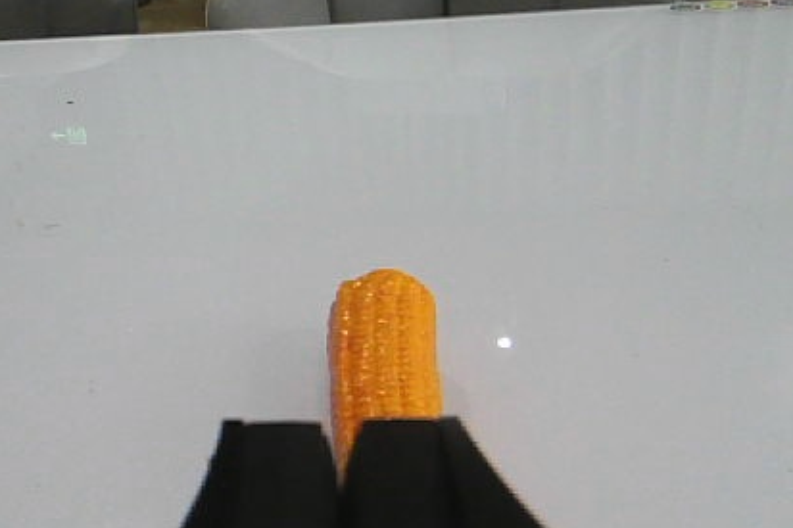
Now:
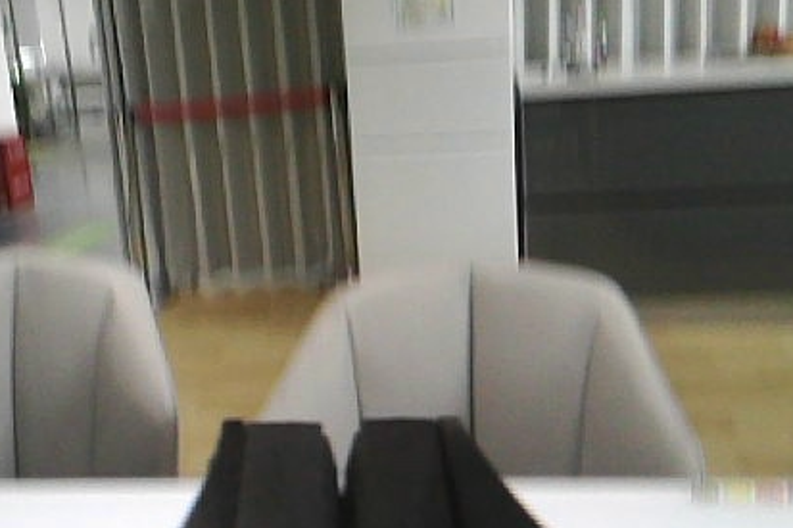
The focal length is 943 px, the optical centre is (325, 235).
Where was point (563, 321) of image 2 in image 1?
out of view
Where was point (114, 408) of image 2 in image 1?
out of view
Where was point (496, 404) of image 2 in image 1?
out of view
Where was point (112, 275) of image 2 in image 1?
out of view
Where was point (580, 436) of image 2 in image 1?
out of view
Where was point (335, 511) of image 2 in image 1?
on the gripper
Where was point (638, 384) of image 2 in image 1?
out of view
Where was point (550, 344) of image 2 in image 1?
out of view
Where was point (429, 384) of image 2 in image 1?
out of view
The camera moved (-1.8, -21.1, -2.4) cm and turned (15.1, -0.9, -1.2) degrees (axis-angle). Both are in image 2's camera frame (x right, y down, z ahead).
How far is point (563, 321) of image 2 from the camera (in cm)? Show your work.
In image 1: out of view, so can't triangulate
Depth: about 106.2 cm
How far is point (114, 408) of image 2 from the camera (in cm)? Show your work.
In image 1: out of view, so can't triangulate
Depth: about 119.1 cm
